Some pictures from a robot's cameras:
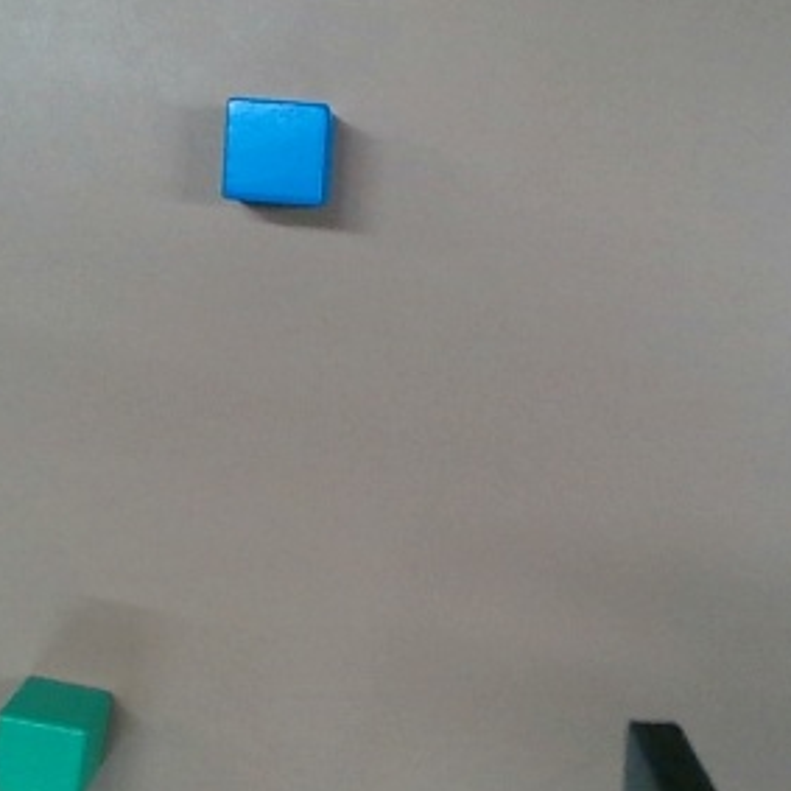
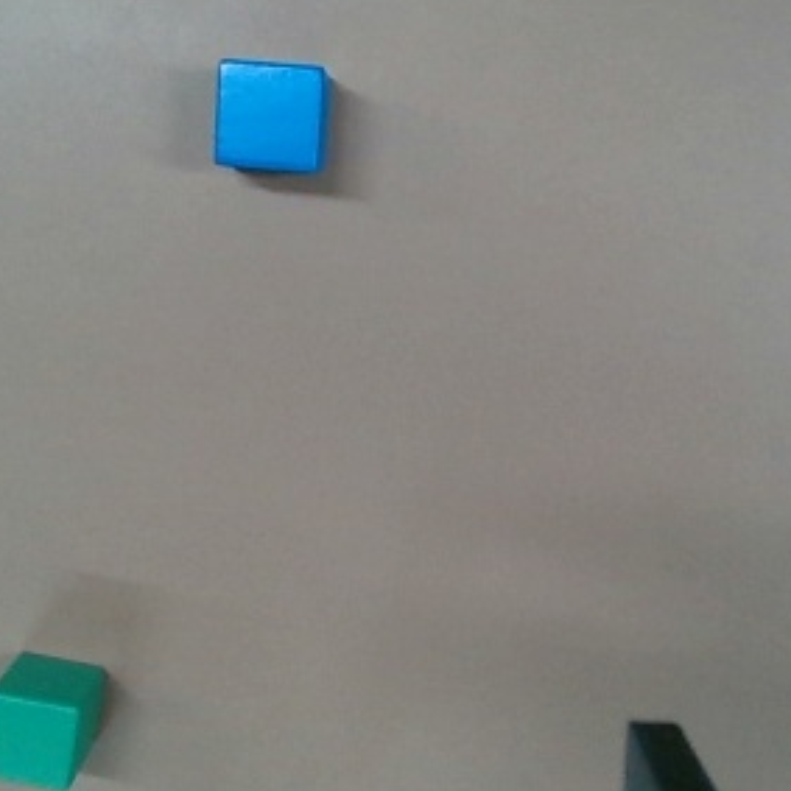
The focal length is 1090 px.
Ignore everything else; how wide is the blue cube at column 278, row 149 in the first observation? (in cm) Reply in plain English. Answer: The blue cube at column 278, row 149 in the first observation has a width of 5.4 centimetres.
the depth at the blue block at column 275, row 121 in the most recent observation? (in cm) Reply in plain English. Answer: The blue block at column 275, row 121 in the most recent observation has a depth from the camera of 50.8 centimetres.
